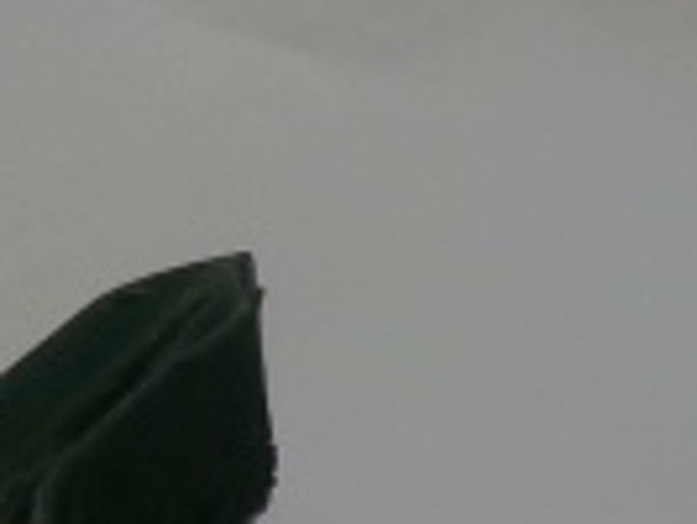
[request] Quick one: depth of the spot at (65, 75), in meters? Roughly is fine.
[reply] about 0.33 meters
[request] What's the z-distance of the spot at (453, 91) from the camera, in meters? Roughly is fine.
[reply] about 0.30 meters
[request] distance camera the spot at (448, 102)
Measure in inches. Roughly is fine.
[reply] about 12 inches
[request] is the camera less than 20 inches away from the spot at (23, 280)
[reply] yes
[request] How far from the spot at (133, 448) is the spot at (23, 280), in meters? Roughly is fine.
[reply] about 0.19 meters
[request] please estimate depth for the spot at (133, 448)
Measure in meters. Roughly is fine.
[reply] about 0.08 meters
